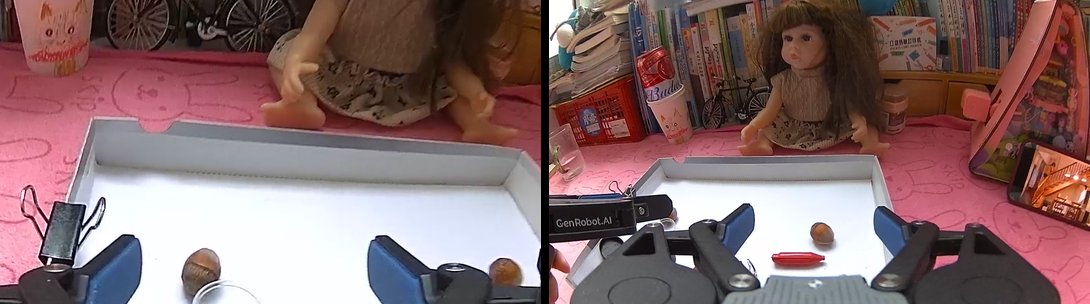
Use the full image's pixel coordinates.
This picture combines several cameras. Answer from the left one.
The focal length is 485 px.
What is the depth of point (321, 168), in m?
0.301
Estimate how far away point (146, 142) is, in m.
0.278
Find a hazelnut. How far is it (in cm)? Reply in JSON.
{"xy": [201, 271], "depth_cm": 21.2}
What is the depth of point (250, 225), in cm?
26.4
